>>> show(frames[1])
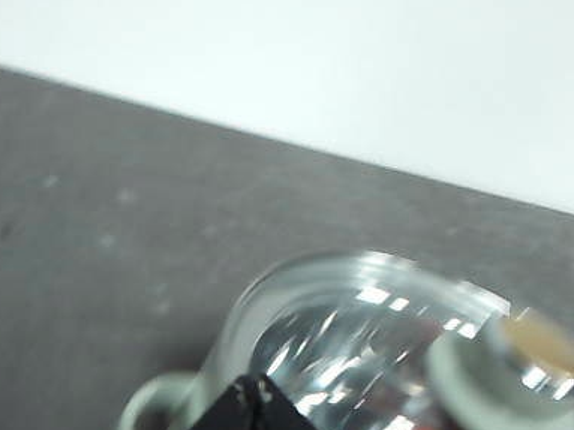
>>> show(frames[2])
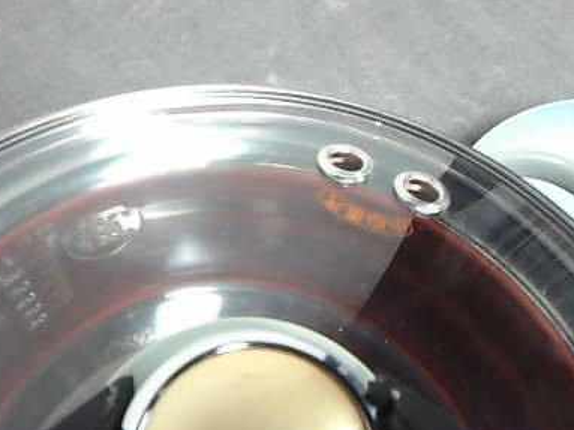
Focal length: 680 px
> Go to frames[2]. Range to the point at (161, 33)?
414 mm
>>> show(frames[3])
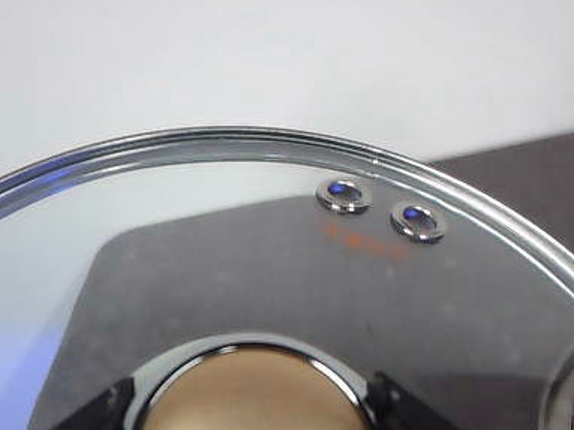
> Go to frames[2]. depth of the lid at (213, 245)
207 mm
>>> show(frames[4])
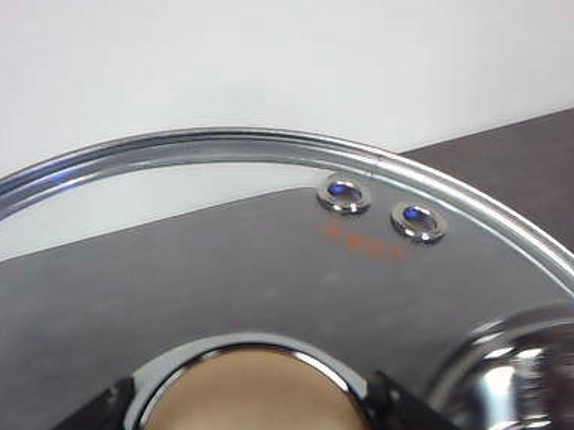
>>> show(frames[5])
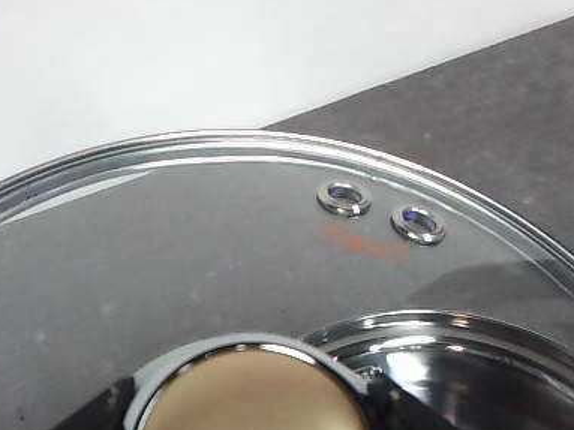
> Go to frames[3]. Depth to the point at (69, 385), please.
754 mm
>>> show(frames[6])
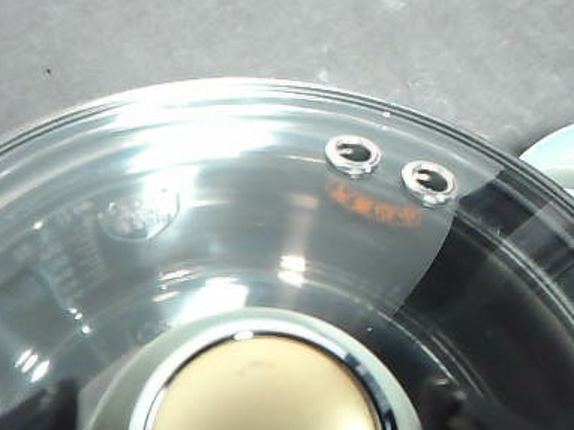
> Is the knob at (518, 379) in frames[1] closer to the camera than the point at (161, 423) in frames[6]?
no
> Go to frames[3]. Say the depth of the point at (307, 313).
694 mm
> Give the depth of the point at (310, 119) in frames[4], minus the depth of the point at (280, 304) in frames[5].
645 mm
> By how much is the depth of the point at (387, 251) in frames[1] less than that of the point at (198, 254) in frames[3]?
135 mm
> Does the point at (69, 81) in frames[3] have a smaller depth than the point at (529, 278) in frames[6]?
no
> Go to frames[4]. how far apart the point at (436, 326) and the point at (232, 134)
422 mm
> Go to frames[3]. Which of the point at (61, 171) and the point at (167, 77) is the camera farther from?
the point at (167, 77)
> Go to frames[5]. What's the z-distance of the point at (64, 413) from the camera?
148 mm
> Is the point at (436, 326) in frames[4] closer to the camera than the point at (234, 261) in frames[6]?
no
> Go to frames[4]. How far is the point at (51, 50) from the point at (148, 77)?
103 mm
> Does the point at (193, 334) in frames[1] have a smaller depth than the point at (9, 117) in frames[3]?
yes
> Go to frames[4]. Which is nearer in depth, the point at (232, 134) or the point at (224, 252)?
the point at (232, 134)
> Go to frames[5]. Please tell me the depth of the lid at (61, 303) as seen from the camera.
168 mm
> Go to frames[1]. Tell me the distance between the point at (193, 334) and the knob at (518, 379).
276 mm
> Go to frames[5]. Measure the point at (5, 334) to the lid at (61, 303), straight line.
15 mm
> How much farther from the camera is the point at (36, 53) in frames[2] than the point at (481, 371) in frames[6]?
202 mm
